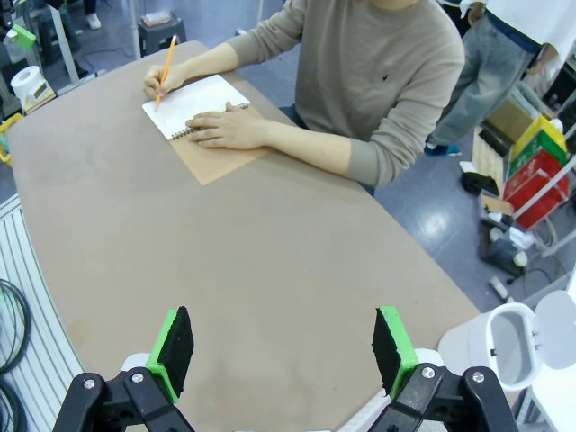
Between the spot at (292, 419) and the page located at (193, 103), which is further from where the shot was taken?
page located at (193, 103)
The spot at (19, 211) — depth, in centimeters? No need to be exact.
64
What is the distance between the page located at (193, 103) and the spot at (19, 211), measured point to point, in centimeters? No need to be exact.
54
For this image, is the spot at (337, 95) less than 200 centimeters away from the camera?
yes
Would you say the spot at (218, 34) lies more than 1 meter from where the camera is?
yes
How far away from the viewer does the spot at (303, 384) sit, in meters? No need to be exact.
0.44
